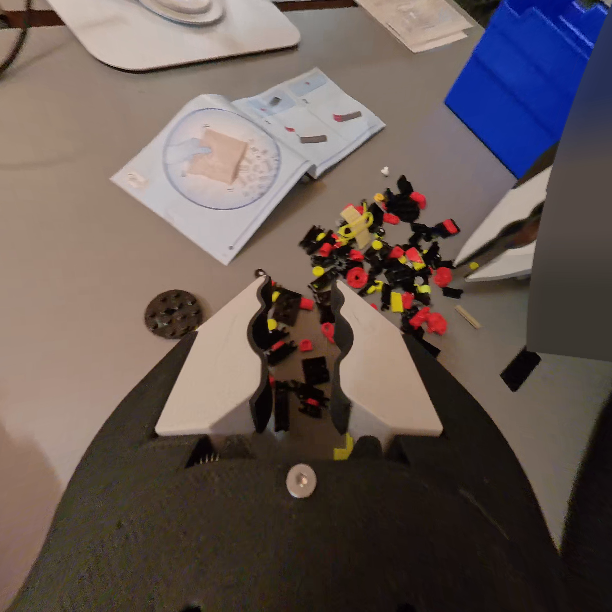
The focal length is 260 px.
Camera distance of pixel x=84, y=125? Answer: About 19.0 cm.
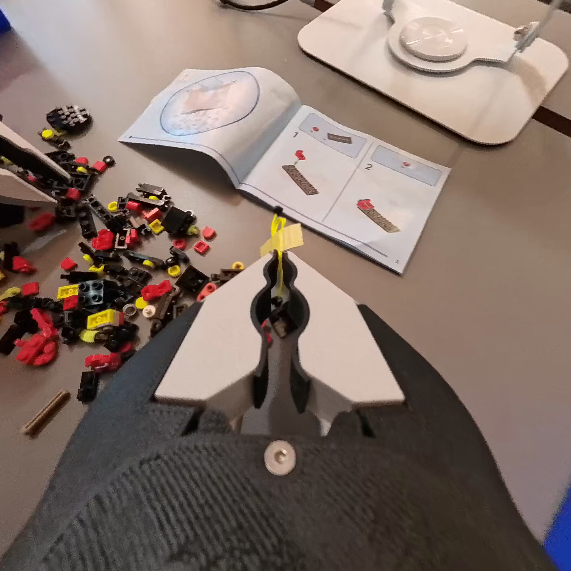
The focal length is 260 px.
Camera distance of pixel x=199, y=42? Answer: About 25.6 cm.
